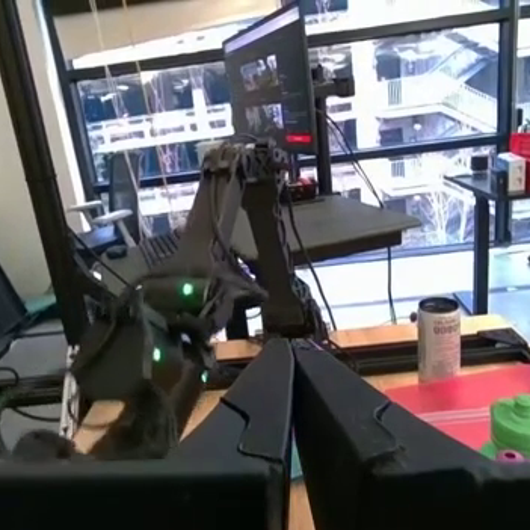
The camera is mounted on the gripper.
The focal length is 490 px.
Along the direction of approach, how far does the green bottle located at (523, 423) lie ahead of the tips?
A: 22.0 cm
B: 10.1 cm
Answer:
A: 22.0 cm
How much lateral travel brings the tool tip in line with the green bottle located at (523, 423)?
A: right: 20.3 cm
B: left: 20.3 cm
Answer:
A: right: 20.3 cm
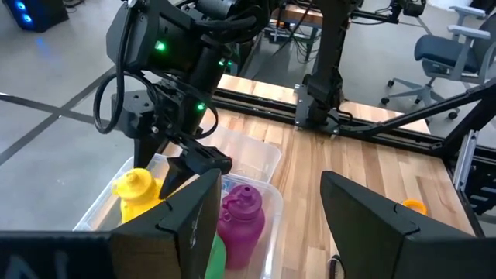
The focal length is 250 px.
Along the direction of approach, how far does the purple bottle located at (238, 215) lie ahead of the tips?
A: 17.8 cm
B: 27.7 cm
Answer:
A: 17.8 cm
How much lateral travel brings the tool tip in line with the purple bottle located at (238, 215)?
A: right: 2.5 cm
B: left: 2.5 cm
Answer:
B: left: 2.5 cm
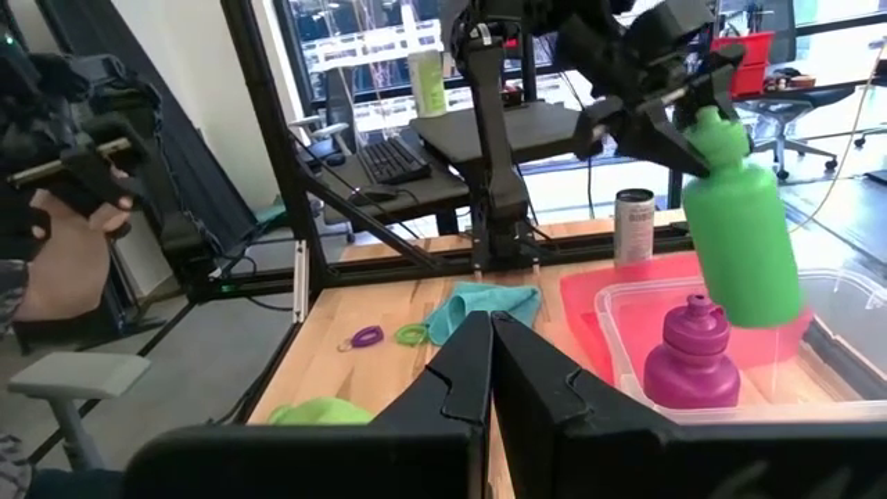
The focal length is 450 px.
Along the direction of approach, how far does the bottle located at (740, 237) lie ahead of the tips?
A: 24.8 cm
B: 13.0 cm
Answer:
A: 24.8 cm
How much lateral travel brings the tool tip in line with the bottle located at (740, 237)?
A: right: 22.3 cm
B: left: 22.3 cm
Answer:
A: right: 22.3 cm
